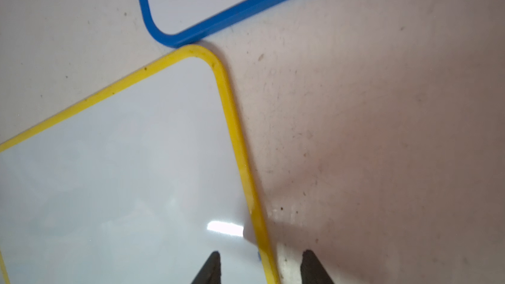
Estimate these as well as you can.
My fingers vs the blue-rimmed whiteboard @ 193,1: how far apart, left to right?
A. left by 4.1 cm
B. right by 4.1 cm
A
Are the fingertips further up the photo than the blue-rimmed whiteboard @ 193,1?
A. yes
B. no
B
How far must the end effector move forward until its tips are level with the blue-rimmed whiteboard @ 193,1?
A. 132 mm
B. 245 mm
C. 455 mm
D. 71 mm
D
